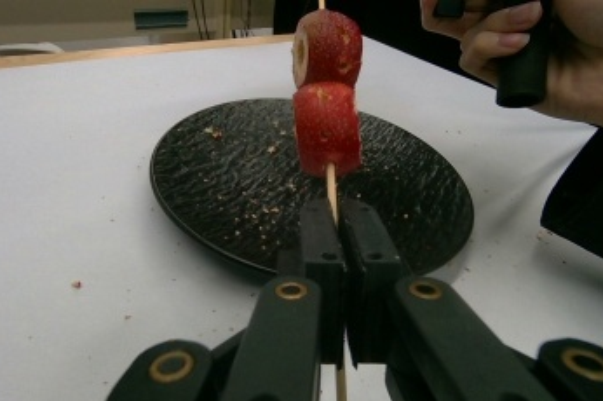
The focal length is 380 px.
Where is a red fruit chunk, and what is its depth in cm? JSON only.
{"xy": [326, 117], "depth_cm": 10.7}
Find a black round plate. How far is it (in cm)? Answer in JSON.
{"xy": [234, 189], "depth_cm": 23.8}
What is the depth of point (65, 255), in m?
0.192
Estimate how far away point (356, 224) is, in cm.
9.4
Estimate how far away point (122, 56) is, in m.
0.421
